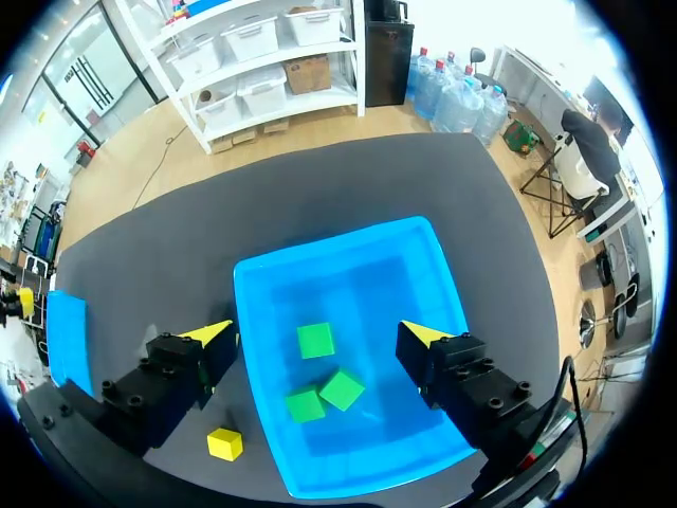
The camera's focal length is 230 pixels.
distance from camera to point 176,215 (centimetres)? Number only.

29

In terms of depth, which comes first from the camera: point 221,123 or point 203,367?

point 203,367

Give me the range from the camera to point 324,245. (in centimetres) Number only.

17

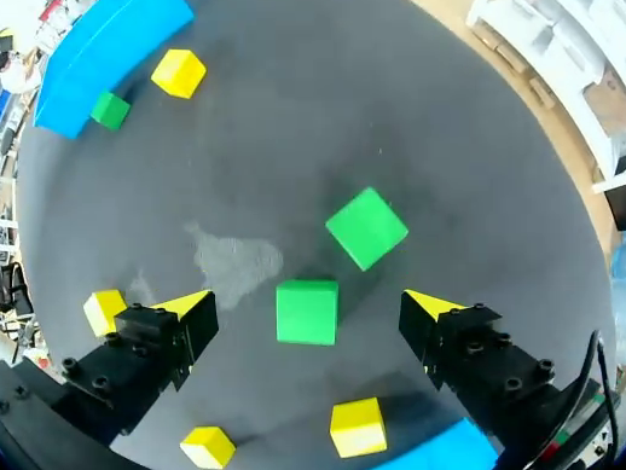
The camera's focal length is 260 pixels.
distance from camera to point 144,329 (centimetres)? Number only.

6

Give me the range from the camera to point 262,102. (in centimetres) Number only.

16

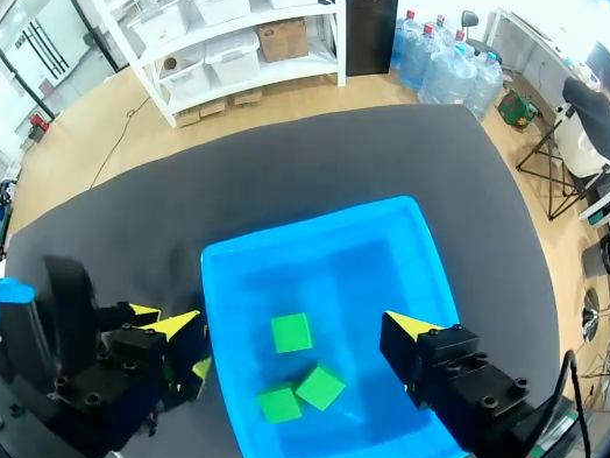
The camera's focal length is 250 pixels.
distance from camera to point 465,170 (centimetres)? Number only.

26

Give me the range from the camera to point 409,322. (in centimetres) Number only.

9

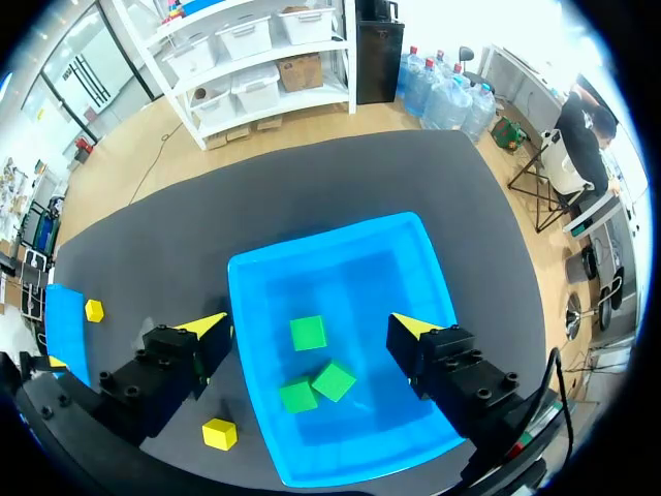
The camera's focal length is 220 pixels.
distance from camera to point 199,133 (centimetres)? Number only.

121

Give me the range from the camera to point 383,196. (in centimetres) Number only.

26

